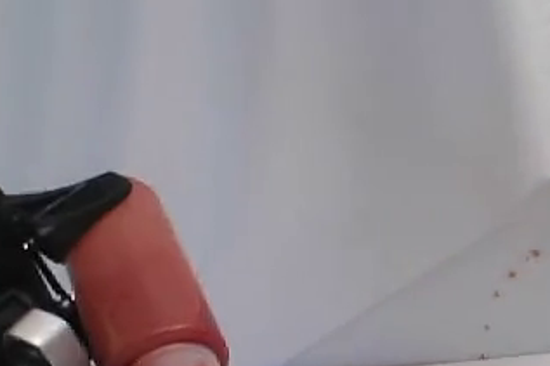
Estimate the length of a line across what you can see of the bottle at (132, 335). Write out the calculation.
True span ≈ 6.4 cm
Opposite edges: (91, 354), (207, 303)
Span in pixels = √((207 - 91)² + (354 - 303)²) = 127 px
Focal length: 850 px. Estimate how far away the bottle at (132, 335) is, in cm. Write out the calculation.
Depth = focal length · true span / span in pixels = 850 · 6.4 / 127 = 42.8 cm
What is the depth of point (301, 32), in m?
0.707
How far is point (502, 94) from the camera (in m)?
0.629
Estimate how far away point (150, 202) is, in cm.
48.5
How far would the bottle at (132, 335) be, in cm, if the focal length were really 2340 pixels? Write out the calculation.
Depth = focal length · true span / span in pixels = 2340 · 6.4 / 127 = 117.9 cm
